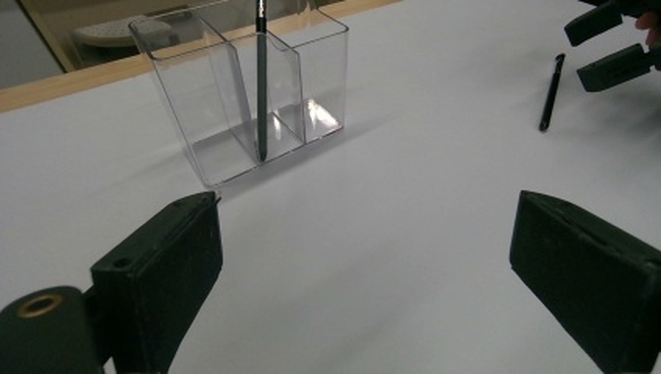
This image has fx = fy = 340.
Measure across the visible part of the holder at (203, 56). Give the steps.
Real span ≈ 12.8 cm
Edges: (170, 107), (346, 27)
Span in the image = sqrt((346 - 170)^2 + (107 - 27)^2) = 193 px
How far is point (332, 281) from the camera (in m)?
0.196
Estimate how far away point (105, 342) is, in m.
0.060
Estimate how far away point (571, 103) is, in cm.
31.8
